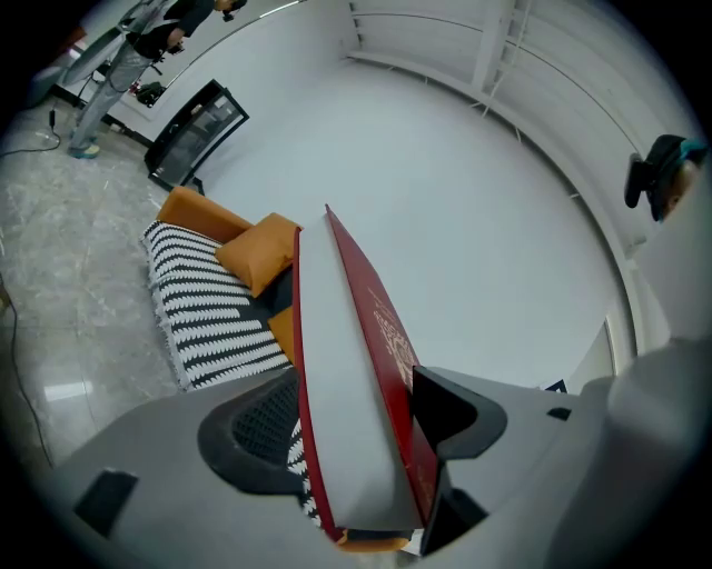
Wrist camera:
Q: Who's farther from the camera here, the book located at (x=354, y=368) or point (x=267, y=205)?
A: Point (x=267, y=205) is more distant.
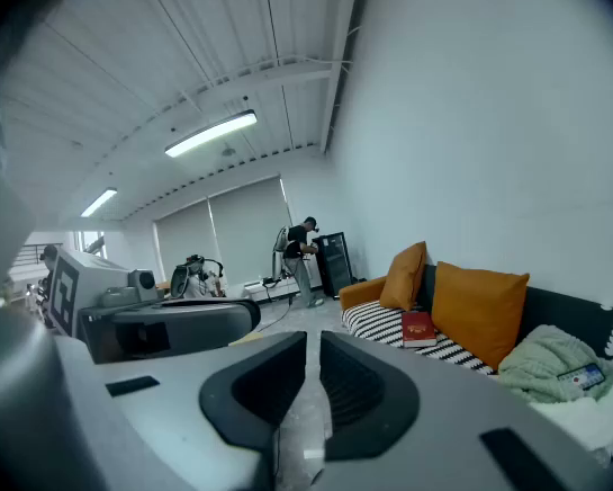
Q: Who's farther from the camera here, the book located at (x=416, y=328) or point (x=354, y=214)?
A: Point (x=354, y=214) is more distant.
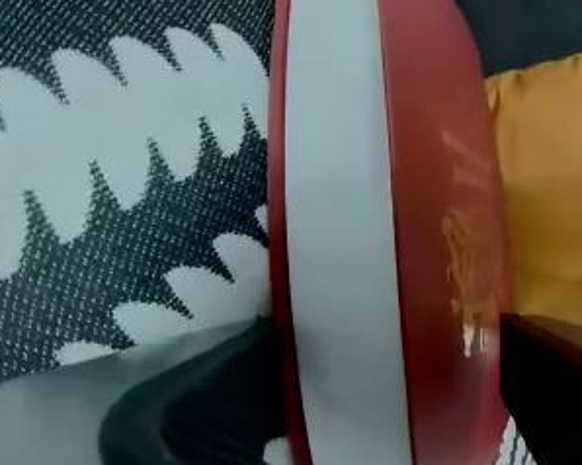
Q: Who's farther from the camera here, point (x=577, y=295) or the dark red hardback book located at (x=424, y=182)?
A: Point (x=577, y=295) is more distant.
